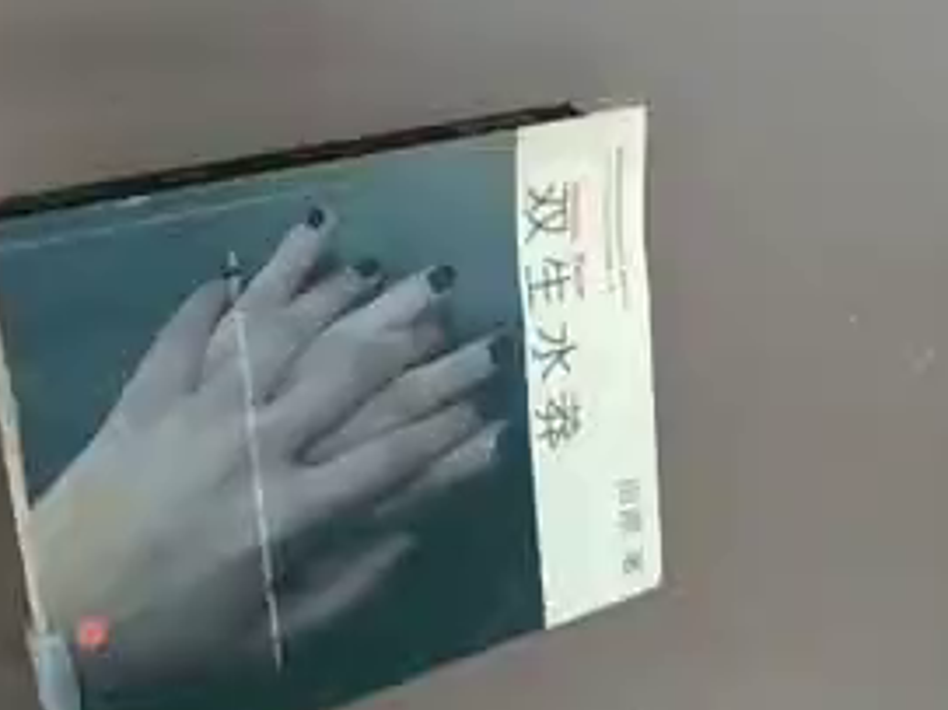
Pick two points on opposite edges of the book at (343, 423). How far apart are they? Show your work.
Real size ≈ 16.4 cm
Opposite edges: (298, 152), (387, 683)
Apparent size = √((387 − 298)² + (683 − 152)²) = 538 px
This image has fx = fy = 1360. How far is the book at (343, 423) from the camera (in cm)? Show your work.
Depth = focal length × real size / apparent size = 1360 × 16.4 / 538 = 41.5 cm
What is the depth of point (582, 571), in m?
0.444
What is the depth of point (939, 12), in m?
0.483
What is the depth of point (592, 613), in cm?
47.7
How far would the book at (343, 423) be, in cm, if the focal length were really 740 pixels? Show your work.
Depth = focal length × real size / apparent size = 740 × 16.4 / 538 = 22.6 cm
